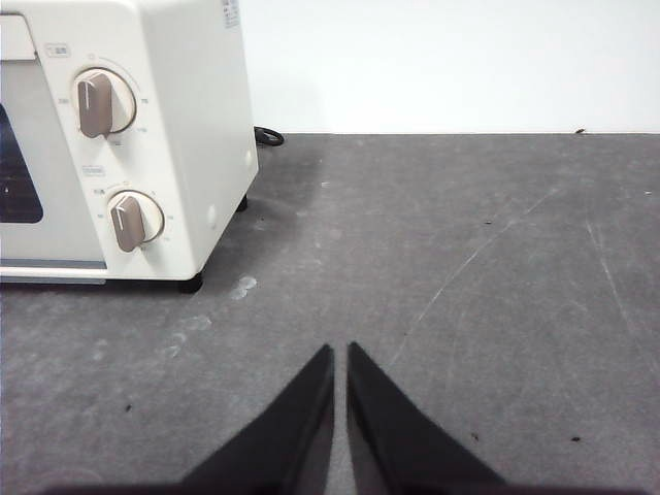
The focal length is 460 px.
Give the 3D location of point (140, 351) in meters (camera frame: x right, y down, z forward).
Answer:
(-0.130, 0.069, 0.307)

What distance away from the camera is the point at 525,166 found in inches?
22.61

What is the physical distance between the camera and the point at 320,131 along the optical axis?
701 mm

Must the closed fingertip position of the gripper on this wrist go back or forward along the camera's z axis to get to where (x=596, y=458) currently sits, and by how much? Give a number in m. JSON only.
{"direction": "forward", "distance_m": 0.112}

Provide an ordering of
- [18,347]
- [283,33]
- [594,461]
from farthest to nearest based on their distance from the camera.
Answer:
[283,33]
[18,347]
[594,461]

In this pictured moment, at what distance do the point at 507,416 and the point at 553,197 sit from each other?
1.023 feet

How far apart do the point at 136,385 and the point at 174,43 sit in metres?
0.208

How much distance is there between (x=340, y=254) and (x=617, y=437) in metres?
0.236

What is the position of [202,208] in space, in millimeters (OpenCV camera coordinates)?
(-98, -27, 336)

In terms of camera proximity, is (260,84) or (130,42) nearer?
(130,42)

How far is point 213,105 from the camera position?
0.355 m

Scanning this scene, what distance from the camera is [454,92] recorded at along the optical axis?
2.172ft

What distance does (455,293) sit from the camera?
1.165 feet

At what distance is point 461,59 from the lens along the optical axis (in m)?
0.639

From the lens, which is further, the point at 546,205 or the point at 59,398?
the point at 546,205

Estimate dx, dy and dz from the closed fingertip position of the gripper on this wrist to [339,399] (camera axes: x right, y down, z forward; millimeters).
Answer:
(0, 59, 147)

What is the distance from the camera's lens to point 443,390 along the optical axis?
0.275 metres

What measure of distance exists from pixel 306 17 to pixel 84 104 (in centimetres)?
44.3

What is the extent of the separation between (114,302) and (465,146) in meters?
0.485

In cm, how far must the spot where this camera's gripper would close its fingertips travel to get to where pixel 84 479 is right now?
18.7

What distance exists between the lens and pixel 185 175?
30.5cm

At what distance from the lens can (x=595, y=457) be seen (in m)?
0.236

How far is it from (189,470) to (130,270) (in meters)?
0.152

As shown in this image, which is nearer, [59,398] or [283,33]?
[59,398]

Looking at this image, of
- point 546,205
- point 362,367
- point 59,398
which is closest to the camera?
point 362,367

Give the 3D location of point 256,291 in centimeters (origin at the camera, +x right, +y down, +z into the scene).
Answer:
(-6.4, 3.5, 36.2)

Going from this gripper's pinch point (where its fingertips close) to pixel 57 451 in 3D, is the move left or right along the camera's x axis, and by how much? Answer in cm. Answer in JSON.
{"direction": "left", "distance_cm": 14.8}
